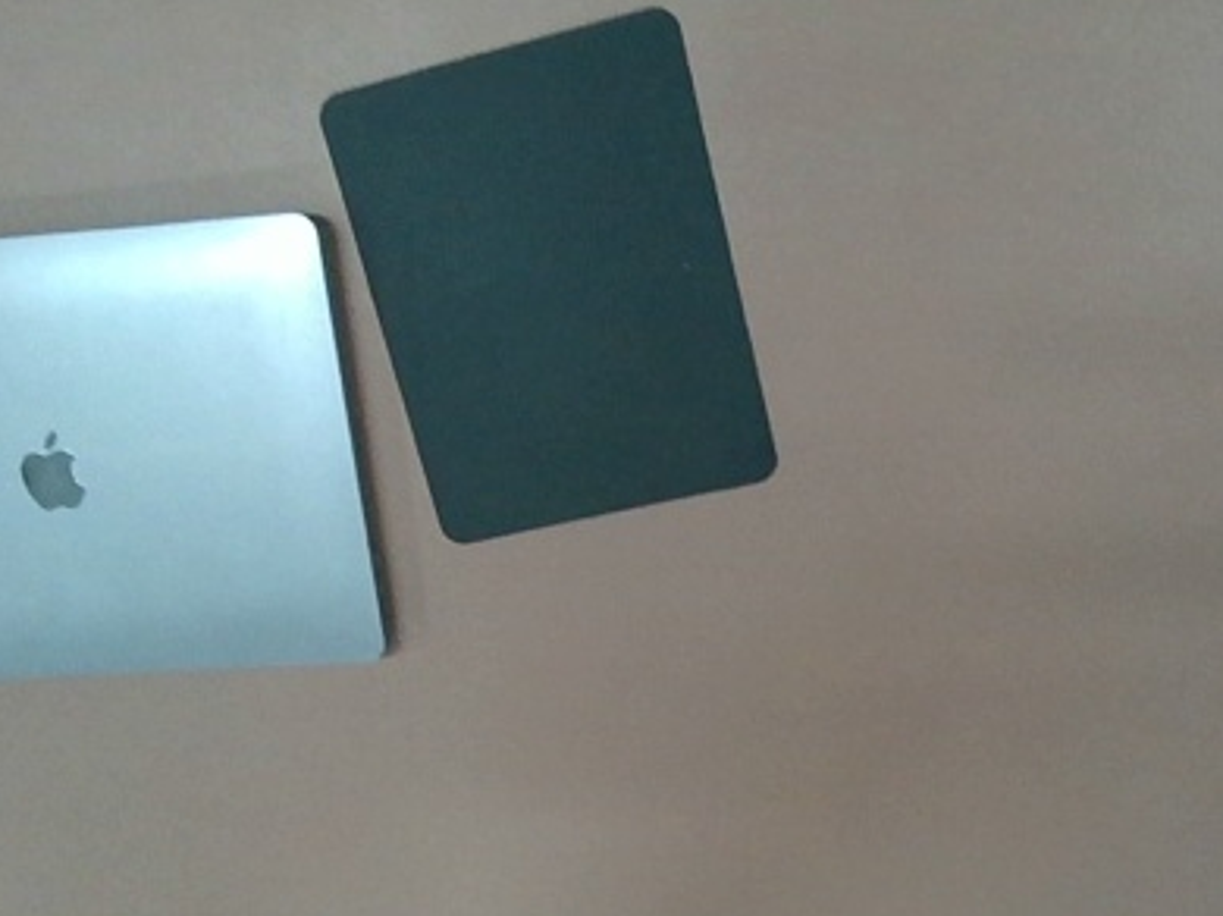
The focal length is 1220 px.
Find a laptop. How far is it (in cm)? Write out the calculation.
Location: (45, 456)
Opposite edges: (34, 235), (72, 673)
Apparent size = √((72 − 34)² + (673 − 235)²) = 440 px
Real size ≈ 21.3 cm
Distance = focal length × real size ÷ apparent size = 1220 × 21.3 ÷ 440 = 59.1 cm
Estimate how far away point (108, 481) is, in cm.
57.6
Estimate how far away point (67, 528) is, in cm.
58.5
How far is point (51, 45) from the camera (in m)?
0.533
